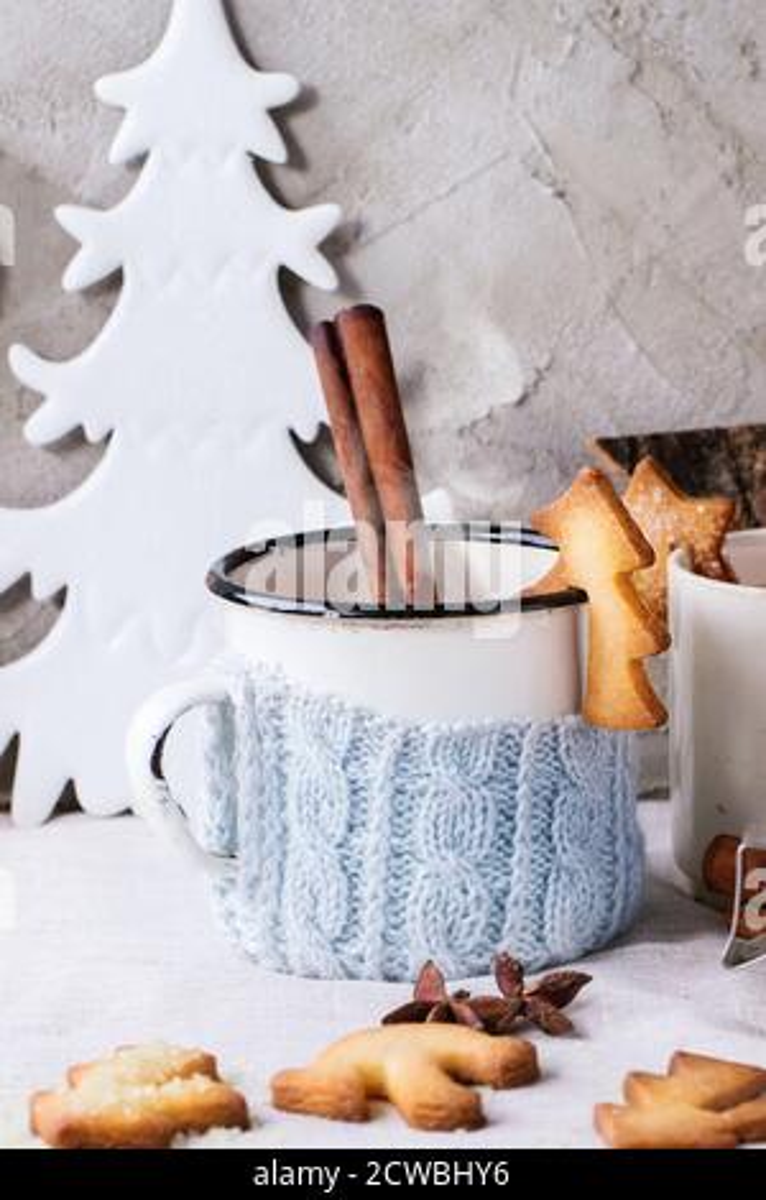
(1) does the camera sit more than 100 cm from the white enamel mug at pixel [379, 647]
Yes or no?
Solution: no
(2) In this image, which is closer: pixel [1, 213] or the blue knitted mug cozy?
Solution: blue knitted mug cozy
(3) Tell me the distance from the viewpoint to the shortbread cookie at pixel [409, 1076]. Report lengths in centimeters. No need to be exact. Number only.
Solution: 57
